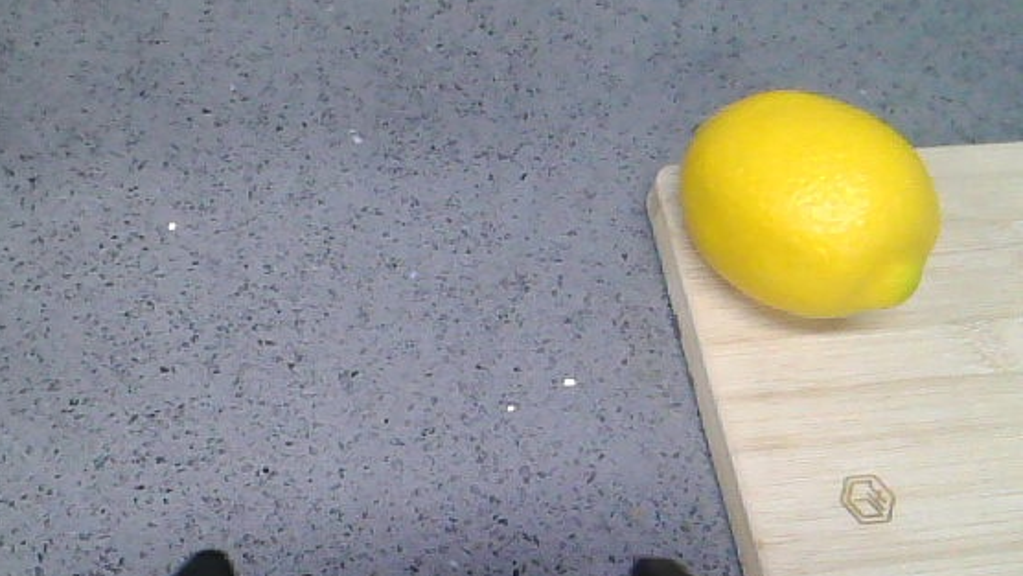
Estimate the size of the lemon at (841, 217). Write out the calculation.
Physical size ≈ 8.1 cm
Edges: (685, 155), (927, 252)
Size in the image = √((927 − 685)² + (252 − 155)²) = 261 px
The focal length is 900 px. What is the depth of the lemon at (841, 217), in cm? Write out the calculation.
Distance = focal length × physical size / size in the image = 900 × 8.1 / 261 = 27.9 cm
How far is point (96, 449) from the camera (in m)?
0.311
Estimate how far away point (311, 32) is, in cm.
39.9
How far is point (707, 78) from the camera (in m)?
0.397
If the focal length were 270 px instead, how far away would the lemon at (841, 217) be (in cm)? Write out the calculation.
Distance = focal length × physical size / size in the image = 270 × 8.1 / 261 = 8.4 cm
